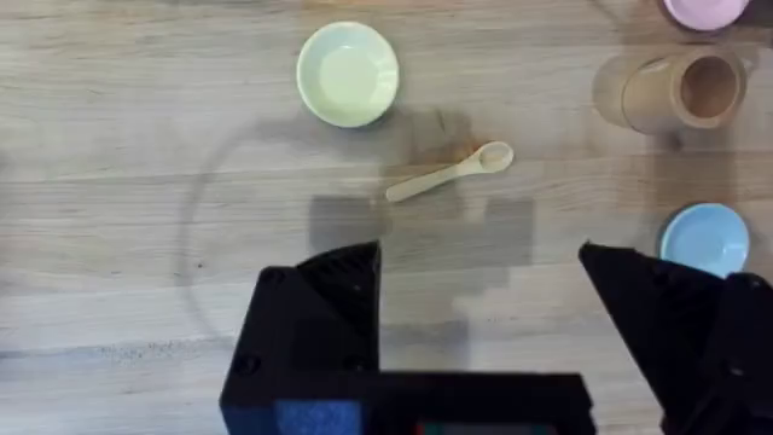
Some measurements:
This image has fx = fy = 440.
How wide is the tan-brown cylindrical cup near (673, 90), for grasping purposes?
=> 5.6 cm, roughly.
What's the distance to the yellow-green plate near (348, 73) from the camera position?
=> Depth: 35.2 cm.
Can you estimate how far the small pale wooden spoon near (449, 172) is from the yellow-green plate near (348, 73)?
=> roughly 11.5 cm
